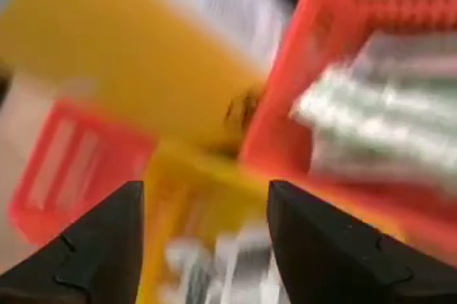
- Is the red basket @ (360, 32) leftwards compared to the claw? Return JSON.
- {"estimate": false}
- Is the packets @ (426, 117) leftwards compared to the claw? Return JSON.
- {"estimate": false}
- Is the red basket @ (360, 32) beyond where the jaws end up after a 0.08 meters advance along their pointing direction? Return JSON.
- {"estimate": true}
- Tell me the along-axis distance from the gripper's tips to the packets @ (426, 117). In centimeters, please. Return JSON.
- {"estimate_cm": 7.5}
